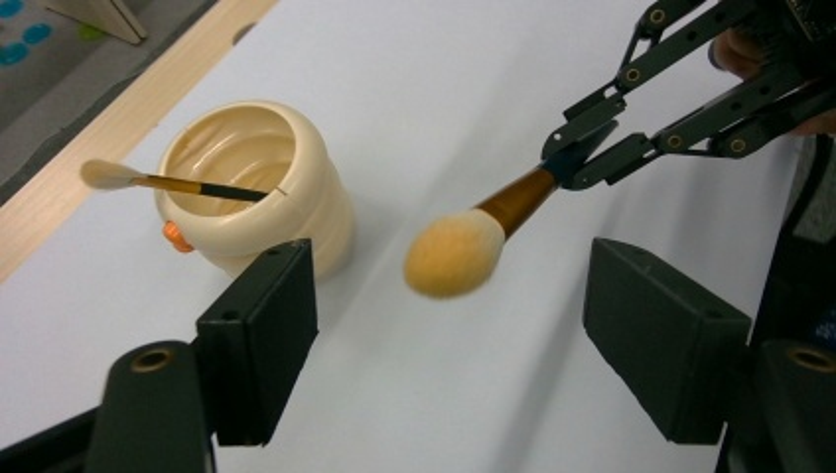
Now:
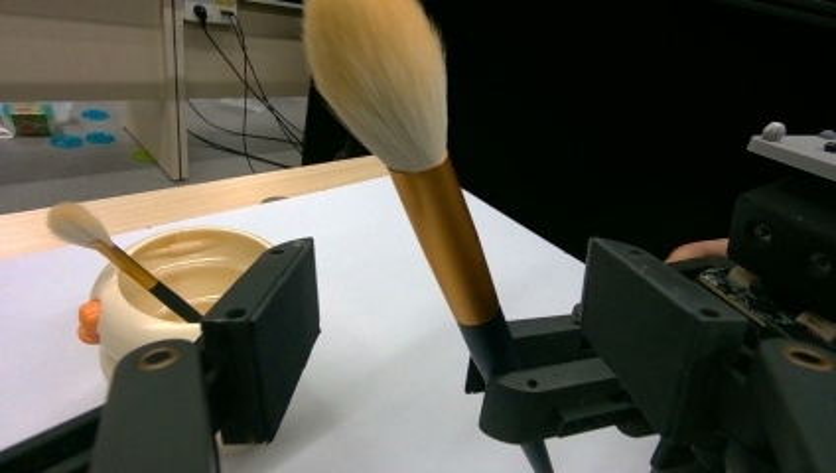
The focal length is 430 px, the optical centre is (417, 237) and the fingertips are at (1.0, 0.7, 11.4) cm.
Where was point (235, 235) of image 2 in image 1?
[231, 109]
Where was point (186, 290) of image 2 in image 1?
[225, 173]
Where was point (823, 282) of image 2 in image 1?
out of view
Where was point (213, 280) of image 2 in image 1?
[242, 153]
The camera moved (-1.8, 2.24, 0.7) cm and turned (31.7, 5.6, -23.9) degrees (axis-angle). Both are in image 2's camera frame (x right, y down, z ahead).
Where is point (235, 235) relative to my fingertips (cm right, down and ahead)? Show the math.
Match in image 1: (231, 109)
Lens distortion: small
Without the rotation = (231, 109) rotated by (-31.7, -5.6, 23.9) degrees = (210, 272)
Shift in y = 272 − 235 = 37 px
Pixels from centre = 272 − 237 = 35 px
Depth = (focal length × move down − pixels from centre × move ahead) ÷ shift = (430 × 2.24 − 35 × 0.7) ÷ 37 = (963.2 − 24.5) ÷ 37 = 938.7 ÷ 37 = 25.4 cm
Right of the camera = (x − centre x) × depth ÷ focal length = (235 − 417) × 25.4 ÷ 430 = -10.8 cm
Down from the camera = (y − centre y) × depth ÷ focal length = (235 − 237) × 25.4 ÷ 430 = -0.1 cm
Offset = (right, down, depth) − fingertips = (-10.8, -0.1, 25.4) − (1.0, 0.7, 11.4) = (-11.8, -0.8, 14.0) cm
Would the fingertips close on that exact spot? no
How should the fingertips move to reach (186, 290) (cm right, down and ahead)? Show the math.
Match in image 1: (225, 173)
Lens distortion: small
Without the rotation = (225, 173) rotated by (-31.7, -5.6, 23.9) degrees = (162, 325)
Shift in y = 325 − 290 = 35 px
Pixels from centre = 325 − 237 = 88 px
Depth = (focal length × move down − pixels from centre × move ahead) ÷ shift = (430 × 2.24 − 88 × 0.7) ÷ 35 = (963.2 − 61.6) ÷ 35 = 901.6 ÷ 35 = 25.8 cm
Right of the camera ≈ -14.1 cm
Down from the camera ≈ 3.2 cm
Offset = (right, down, depth) − fingertips = (-14.1, 3.2, 25.8) − (1.0, 0.7, 11.4) = (-15.1, 2.5, 14.4) cm
Would the fingertips close on that exact spot? no
